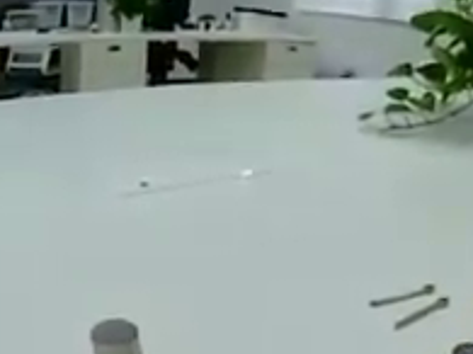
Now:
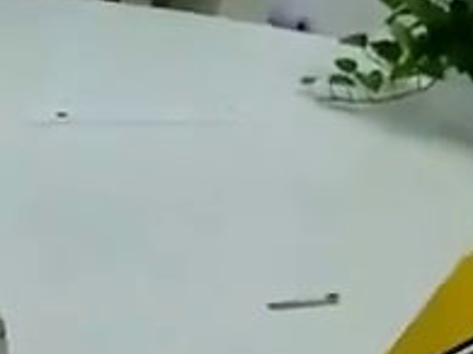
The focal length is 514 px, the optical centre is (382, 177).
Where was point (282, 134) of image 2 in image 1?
[352, 166]
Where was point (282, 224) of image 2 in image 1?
[369, 238]
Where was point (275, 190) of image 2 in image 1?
[356, 212]
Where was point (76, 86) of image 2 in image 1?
[150, 160]
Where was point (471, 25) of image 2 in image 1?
out of view
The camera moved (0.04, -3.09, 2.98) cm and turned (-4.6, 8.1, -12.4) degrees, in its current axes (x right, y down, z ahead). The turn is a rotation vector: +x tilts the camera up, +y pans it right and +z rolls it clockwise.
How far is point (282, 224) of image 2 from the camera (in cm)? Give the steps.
Same point in image 1: (369, 238)
Lens distortion: small
With the camera's turn undone = (369, 238) rotated by (4.6, -8.1, 12.4) degrees = (288, 185)
Shift in y = 185 - 224 = -39 px
Pixels from centre = 185 - 177 = 8 px
Depth = (focal length * move down - pixels from centre * move ahead) / shift = (514 * (-3.09) - 8 * 2.98) / (-39) = (-1588.26 - 23.84) / (-39) = -1612.1 / (-39) = 41.3 cm
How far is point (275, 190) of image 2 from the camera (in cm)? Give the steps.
Same point in image 1: (356, 212)
Lens distortion: small
With the camera's turn undone = (356, 212) rotated by (4.6, -8.1, 12.4) degrees = (280, 157)
Shift in y = 157 - 190 = -33 px
Pixels from centre = 157 - 177 = -20 px
Depth = (focal length * move down - pixels from centre * move ahead) / shift = (514 * (-3.09) - (-20) * 2.98) / (-33) = (-1588.26 - (-59.6)) / (-33) = -1528.66 / (-33) = 46.3 cm
